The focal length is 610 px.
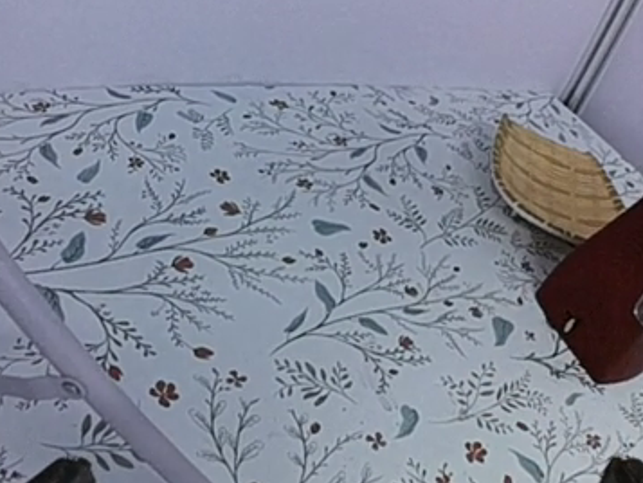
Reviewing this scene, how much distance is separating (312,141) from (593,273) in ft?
0.932

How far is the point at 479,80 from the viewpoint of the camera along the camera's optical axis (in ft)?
2.605

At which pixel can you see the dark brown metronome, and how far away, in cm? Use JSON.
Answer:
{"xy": [620, 292], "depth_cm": 43.3}

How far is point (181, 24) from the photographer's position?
1.756ft

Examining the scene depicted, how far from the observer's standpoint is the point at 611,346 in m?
0.437

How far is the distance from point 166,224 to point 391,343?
18.3cm

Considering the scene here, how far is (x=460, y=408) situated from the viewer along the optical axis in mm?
400

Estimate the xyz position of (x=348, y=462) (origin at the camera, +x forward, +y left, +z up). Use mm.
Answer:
(346, -15, -130)

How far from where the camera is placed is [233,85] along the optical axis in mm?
612

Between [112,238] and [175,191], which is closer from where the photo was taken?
[112,238]

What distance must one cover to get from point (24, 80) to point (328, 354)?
1.183 ft

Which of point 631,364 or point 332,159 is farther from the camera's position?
point 332,159

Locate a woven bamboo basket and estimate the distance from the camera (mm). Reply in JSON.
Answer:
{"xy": [550, 177], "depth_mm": 655}

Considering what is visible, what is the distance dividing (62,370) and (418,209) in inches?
15.91

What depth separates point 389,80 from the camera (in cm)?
71.8

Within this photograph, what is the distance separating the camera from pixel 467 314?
1.539ft

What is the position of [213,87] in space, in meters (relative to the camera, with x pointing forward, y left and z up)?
(0.600, 0.110, 0.154)

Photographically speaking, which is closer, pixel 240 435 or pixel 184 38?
pixel 240 435

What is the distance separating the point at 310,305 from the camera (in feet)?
1.407
